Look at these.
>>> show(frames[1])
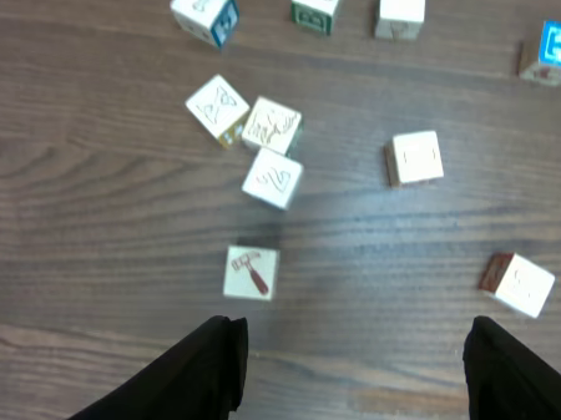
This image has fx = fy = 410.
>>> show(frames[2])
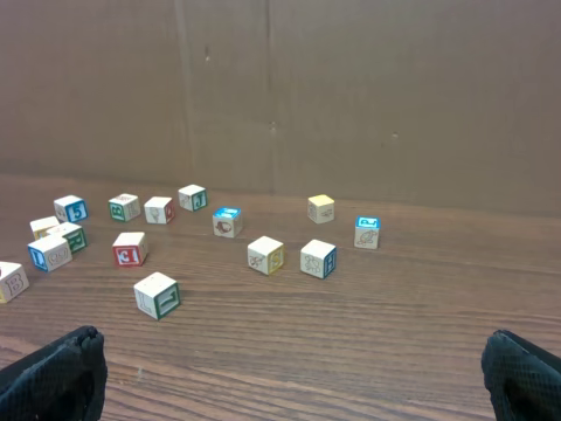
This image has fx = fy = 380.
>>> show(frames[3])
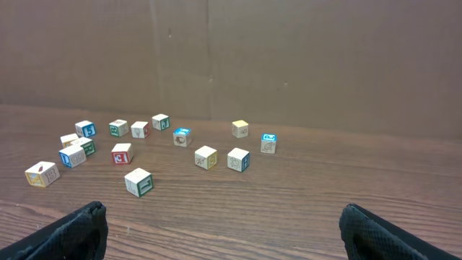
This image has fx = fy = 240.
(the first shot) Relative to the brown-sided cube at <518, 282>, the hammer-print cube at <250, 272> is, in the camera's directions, 16.9 cm left, 0.8 cm up and 0.8 cm back.
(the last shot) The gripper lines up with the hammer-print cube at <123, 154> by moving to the left.
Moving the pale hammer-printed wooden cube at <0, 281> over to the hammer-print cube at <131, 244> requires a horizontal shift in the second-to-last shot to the right.
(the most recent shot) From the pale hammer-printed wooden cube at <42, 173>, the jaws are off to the right as seen in the photo.
